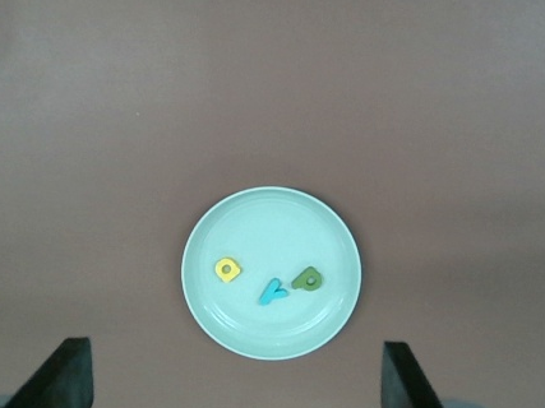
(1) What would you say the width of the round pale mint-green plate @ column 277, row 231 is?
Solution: 7.8in
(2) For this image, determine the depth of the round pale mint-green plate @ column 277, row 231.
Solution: 21.9in
